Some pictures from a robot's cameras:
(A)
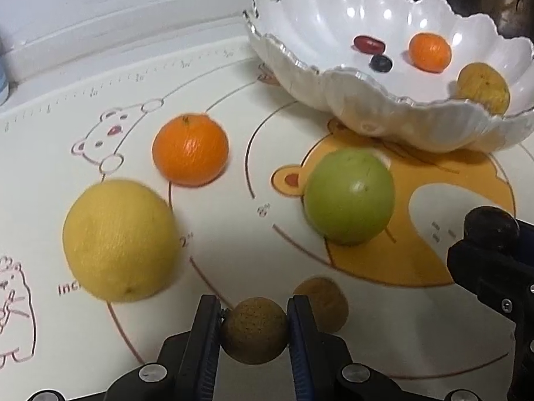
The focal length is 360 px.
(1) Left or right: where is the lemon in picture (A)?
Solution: left
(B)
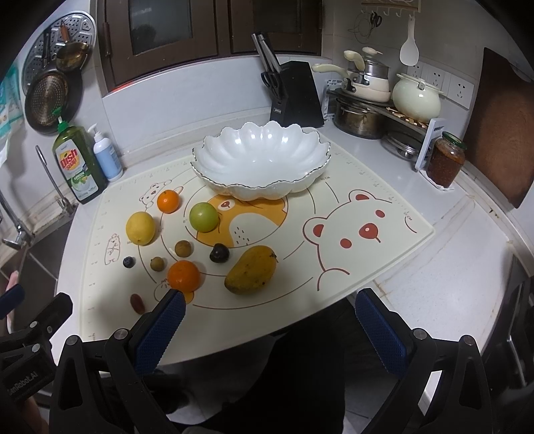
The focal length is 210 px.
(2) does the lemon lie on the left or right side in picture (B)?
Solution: left
